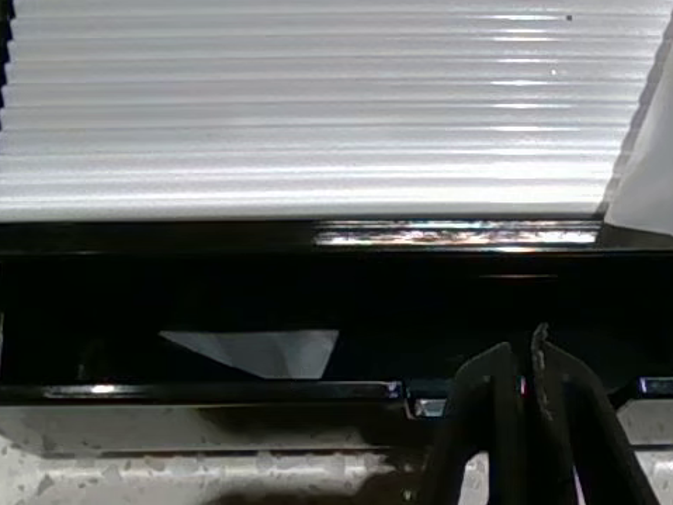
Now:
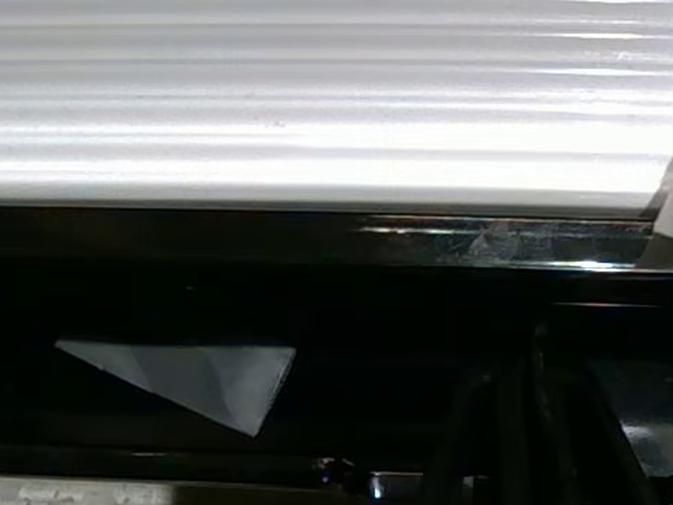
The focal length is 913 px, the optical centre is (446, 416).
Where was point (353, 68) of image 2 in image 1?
[401, 128]
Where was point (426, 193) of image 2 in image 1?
[455, 206]
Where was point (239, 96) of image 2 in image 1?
[327, 148]
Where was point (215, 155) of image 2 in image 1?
[315, 185]
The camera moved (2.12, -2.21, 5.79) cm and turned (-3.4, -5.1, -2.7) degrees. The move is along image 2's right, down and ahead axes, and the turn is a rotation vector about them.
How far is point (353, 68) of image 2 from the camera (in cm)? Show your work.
In image 1: (401, 128)
Lens distortion: small
With the camera's turn undone = (401, 128) rotated by (3.4, 5.1, 2.7) degrees = (497, 67)
Disparity in x = 497 − 353 = 144 px
Pixels from centre = 497 − 446 = 51 px
Depth = (focal length × move right − pixels from centre × move ahead) ÷ disparity = (913 × 2.12 − 51 × 5.79) ÷ 144 = (1935.56 − 295.29) ÷ 144 = 1640.27 ÷ 144 = 11.4 cm
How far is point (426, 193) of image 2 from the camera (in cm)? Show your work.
In image 1: (455, 206)
Lens distortion: small
With the camera's turn undone = (455, 206) rotated by (3.4, 5.1, 2.7) degrees = (549, 149)
Disparity in x = 549 − 426 = 123 px
Pixels from centre = 549 − 446 = 103 px
Depth = (focal length × move right − pixels from centre × move ahead) ÷ disparity = (913 × 2.12 − 103 × 5.79) ÷ 123 = (1935.56 − 596.37) ÷ 123 = 1339.19 ÷ 123 = 10.9 cm
